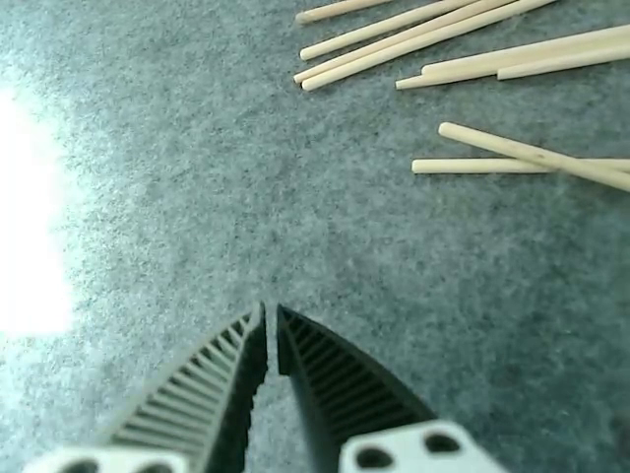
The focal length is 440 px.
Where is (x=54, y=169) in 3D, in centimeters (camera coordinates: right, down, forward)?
(-14.0, -3.7, 24.2)

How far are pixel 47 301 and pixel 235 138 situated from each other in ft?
0.378

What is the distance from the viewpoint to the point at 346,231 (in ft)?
0.581

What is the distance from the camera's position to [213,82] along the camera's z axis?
0.768 feet

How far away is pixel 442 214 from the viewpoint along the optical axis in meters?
0.169

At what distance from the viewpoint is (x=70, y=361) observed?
0.622 feet

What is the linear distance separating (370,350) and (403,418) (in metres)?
0.075

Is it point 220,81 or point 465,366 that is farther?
point 220,81

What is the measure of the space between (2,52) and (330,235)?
28.8cm

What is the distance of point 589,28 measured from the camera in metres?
0.183

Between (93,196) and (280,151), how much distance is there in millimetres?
100

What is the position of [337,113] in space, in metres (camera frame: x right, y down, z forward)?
(0.011, -0.056, 0.202)

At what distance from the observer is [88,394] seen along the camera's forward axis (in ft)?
0.593

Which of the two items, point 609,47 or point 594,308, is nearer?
point 594,308

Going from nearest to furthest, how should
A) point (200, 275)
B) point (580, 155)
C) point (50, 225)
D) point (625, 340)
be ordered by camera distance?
point (625, 340) < point (580, 155) < point (200, 275) < point (50, 225)

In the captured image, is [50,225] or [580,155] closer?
[580,155]

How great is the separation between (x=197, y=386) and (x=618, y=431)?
120mm

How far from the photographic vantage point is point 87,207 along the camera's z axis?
22.4 centimetres

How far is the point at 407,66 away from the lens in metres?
0.202

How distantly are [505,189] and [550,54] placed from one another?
6.2 centimetres

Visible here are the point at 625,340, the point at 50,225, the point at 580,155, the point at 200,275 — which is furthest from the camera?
the point at 50,225

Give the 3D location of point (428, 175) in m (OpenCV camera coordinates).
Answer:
(0.046, -0.025, 0.177)

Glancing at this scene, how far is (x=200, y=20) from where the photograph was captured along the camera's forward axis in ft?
0.848
